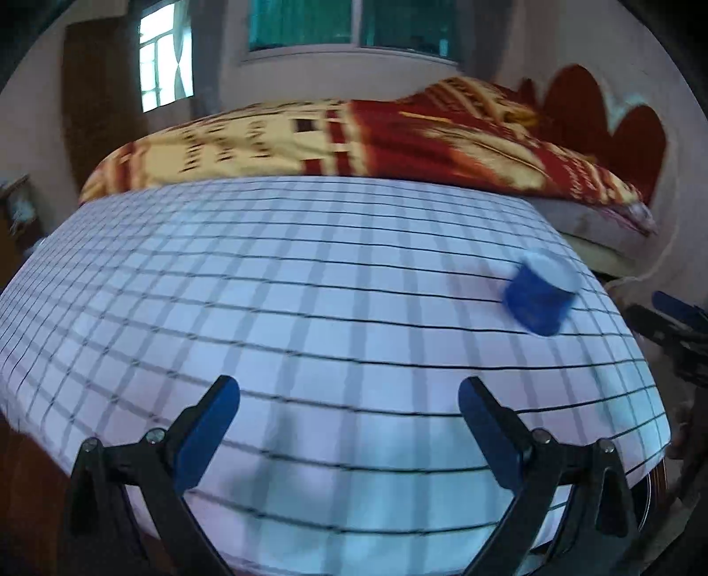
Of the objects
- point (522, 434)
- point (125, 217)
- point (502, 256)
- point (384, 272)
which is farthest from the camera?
point (125, 217)

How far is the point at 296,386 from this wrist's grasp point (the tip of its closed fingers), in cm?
5.7

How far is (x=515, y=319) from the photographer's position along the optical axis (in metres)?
0.22

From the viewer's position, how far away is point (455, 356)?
0.19 m

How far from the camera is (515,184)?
0.46 metres

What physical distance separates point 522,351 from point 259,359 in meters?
0.21

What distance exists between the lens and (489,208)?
398 millimetres

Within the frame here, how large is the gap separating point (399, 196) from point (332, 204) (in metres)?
0.11

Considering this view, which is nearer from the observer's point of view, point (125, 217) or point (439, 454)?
point (439, 454)

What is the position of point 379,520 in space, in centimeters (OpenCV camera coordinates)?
(1.8, 11.8, 10.9)

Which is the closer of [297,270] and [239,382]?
[239,382]

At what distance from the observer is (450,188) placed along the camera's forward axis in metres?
0.45

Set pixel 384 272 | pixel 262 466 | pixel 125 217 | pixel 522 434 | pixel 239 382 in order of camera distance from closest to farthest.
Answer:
pixel 522 434 < pixel 262 466 < pixel 239 382 < pixel 384 272 < pixel 125 217

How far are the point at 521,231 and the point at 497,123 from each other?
105.2 cm

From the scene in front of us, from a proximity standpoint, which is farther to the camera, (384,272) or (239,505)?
(384,272)

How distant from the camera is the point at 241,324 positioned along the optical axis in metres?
0.21

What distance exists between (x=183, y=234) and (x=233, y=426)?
0.28 m

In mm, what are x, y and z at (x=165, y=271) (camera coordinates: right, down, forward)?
(-207, -34, 258)

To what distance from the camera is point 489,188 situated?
46.4cm

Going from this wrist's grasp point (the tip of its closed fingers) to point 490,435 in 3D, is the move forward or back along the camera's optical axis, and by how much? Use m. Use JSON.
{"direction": "back", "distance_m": 0.055}

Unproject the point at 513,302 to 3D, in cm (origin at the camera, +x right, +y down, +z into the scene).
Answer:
(15.7, 0.1, 22.1)

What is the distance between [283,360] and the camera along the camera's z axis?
187mm

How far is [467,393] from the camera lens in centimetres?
9.9

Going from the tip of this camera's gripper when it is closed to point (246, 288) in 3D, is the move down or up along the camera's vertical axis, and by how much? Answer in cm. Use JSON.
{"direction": "up", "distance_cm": 4.7}

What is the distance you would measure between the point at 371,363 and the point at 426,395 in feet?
0.15

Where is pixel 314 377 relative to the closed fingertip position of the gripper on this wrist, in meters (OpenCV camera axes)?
(-0.021, 0.016, 0.047)

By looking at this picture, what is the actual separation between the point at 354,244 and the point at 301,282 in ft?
0.28
